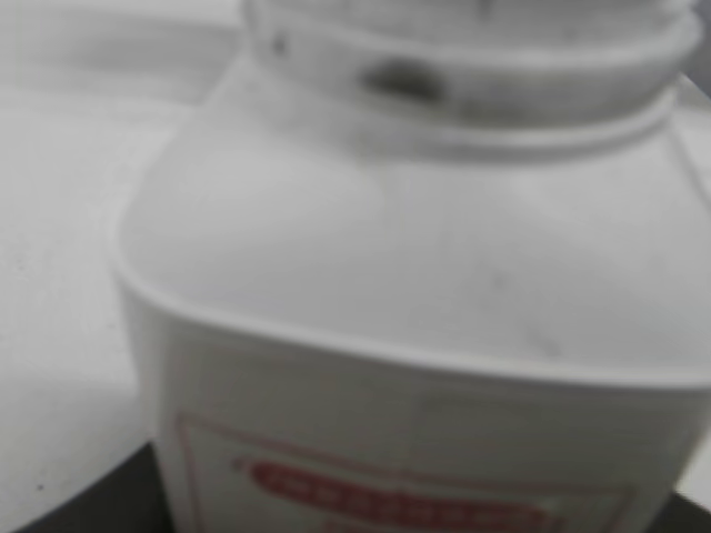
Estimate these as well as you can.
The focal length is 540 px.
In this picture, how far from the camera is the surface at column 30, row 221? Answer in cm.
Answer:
Close to 19.6 cm.
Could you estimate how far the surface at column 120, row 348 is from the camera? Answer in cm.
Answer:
16.6 cm from the camera.
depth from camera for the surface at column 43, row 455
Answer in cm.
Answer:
I'd estimate 14.0 cm.
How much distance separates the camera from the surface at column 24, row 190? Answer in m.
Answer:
I'd estimate 0.207 m.
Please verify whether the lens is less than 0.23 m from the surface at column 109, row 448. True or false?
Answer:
true
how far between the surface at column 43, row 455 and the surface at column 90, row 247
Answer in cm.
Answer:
Best guess: 7.7 cm.
